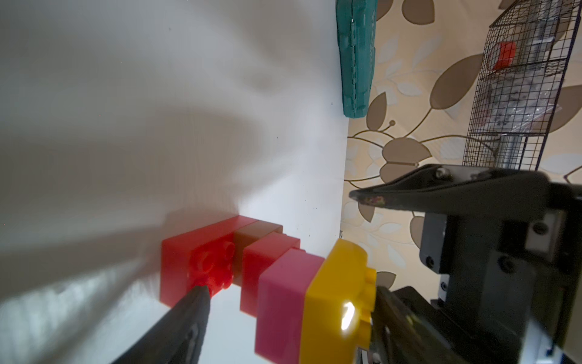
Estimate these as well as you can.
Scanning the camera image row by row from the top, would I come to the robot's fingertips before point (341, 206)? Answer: No.
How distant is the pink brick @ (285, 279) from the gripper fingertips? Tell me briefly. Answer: Around 1.9 centimeters, I'd say.
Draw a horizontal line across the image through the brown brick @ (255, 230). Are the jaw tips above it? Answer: No.
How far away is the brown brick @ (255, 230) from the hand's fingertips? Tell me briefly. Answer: approx 4.5 centimeters
